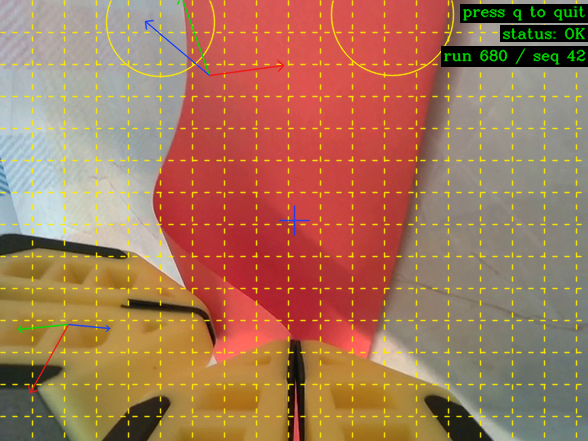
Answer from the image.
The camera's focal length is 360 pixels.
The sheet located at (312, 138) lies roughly 5.8 centimetres from the fingertips.
